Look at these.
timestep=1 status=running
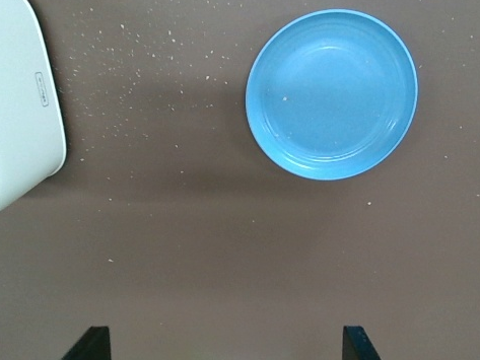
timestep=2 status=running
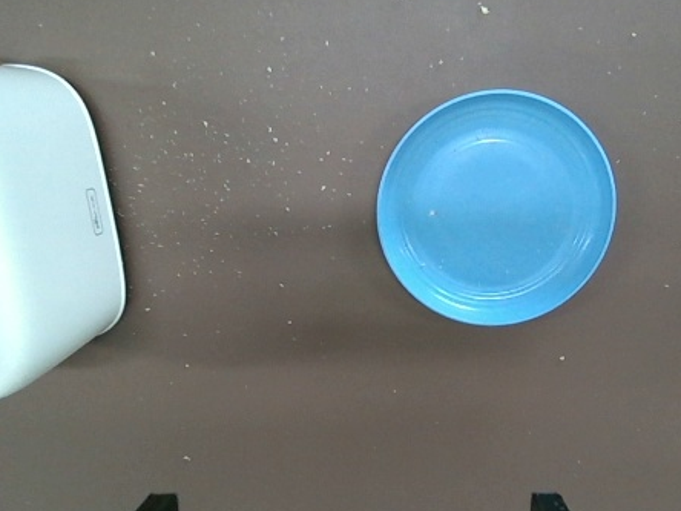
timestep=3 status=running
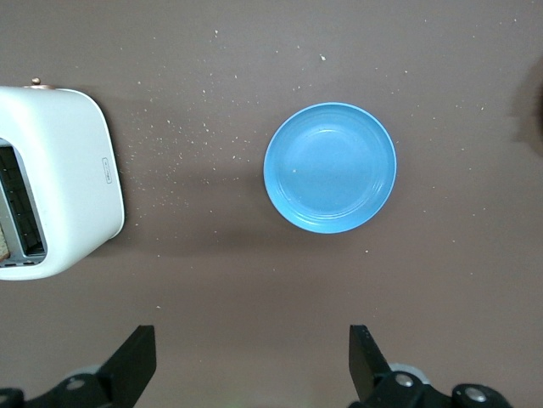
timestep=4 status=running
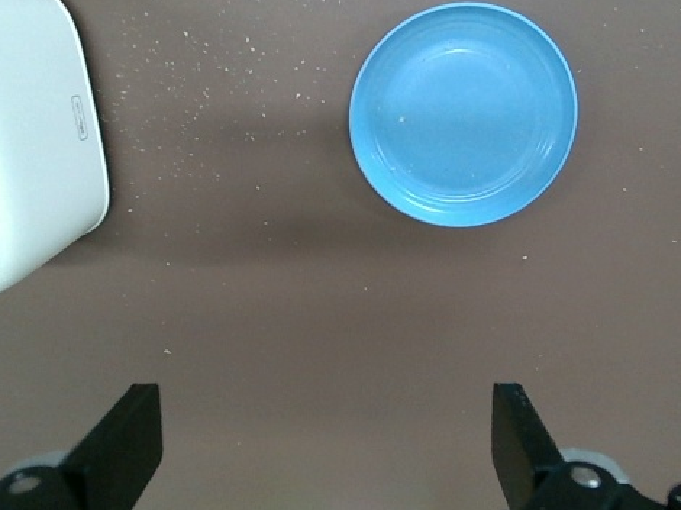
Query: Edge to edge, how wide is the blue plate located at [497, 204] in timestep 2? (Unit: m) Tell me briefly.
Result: Close to 0.198 m.
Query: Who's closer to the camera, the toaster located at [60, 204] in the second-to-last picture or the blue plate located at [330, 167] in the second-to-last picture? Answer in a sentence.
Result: The toaster is closer to the camera.
